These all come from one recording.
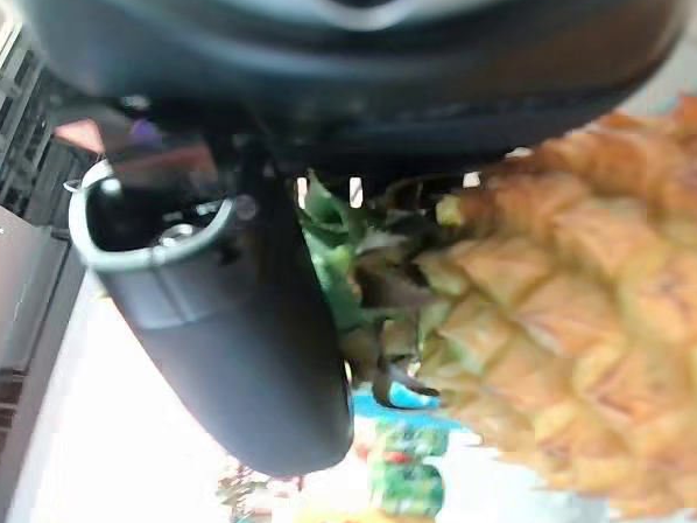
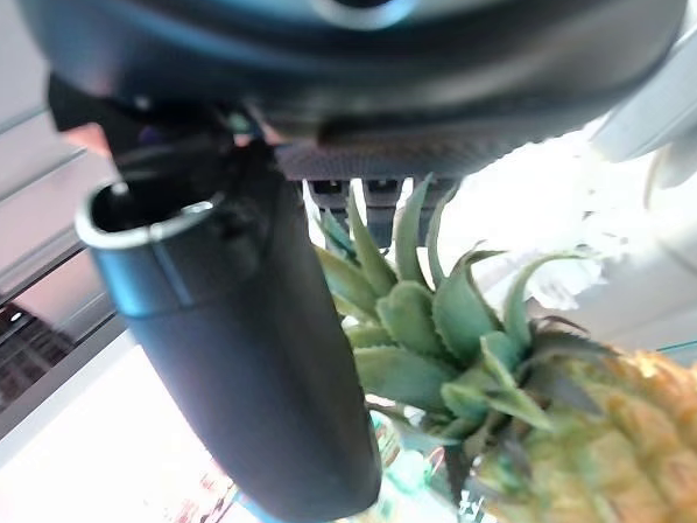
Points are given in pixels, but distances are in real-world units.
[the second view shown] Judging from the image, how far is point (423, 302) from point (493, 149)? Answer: I get 70 mm.
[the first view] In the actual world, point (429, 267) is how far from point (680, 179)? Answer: Best guess: 52 mm.
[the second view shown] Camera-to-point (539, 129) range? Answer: 58 mm or so.
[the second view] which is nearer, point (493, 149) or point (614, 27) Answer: The closer one is point (614, 27).
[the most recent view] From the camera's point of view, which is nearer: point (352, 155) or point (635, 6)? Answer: The closer one is point (635, 6).
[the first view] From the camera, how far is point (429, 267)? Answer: It's 90 mm away.
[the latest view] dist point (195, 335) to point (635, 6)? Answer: They're about 74 mm apart.
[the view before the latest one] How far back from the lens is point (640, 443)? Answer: Depth: 70 mm.
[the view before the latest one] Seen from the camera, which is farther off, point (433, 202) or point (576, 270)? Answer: My answer is point (433, 202).
